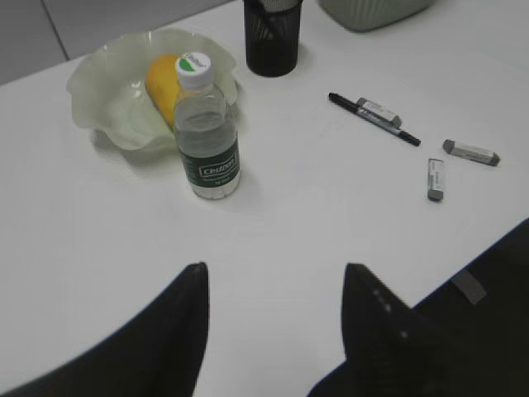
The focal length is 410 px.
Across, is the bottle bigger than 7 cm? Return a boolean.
false
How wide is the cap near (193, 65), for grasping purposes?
~3.0 cm
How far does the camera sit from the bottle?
~38.8 cm
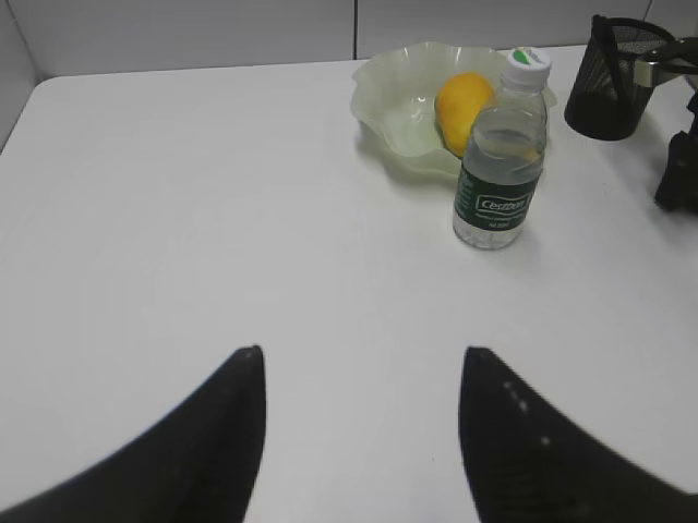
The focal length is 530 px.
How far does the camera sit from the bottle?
~41.0 cm
